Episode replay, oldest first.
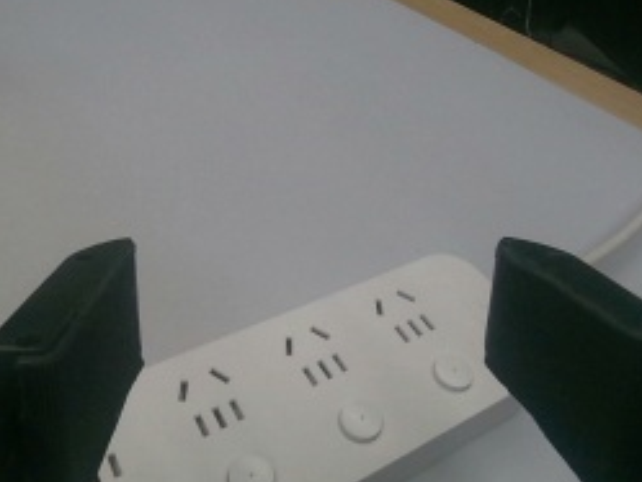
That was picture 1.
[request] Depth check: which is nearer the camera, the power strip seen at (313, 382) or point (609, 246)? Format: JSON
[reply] {"answer": "power strip seen at (313, 382)"}
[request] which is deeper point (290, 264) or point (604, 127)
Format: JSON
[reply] {"answer": "point (604, 127)"}
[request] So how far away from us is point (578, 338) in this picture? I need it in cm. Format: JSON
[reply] {"answer_cm": 8.4}
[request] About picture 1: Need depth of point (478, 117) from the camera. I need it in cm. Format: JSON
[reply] {"answer_cm": 40.3}
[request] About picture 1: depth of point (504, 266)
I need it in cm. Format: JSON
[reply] {"answer_cm": 10.0}
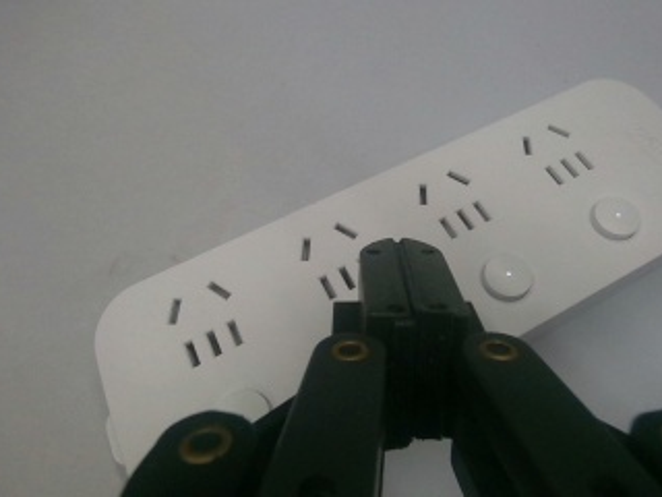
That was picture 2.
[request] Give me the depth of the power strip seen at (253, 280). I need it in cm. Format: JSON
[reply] {"answer_cm": 13.5}
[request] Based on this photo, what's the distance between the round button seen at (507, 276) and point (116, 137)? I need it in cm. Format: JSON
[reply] {"answer_cm": 17.1}
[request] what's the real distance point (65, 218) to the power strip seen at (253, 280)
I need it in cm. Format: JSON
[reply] {"answer_cm": 9.8}
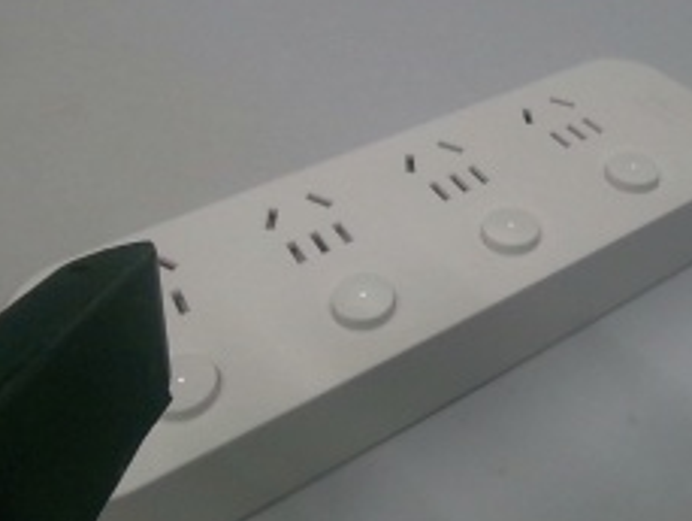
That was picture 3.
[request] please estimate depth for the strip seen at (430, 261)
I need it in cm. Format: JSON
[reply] {"answer_cm": 15.7}
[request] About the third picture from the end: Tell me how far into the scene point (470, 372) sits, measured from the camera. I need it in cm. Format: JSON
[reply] {"answer_cm": 21.2}
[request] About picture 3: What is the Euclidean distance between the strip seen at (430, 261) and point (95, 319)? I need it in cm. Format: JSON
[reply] {"answer_cm": 9.5}
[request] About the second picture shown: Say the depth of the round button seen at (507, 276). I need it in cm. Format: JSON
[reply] {"answer_cm": 13.0}
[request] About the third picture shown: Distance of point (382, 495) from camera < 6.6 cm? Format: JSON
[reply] {"answer": false}
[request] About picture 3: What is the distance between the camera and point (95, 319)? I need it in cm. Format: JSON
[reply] {"answer_cm": 7.5}
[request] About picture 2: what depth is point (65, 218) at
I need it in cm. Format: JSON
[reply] {"answer_cm": 18.3}
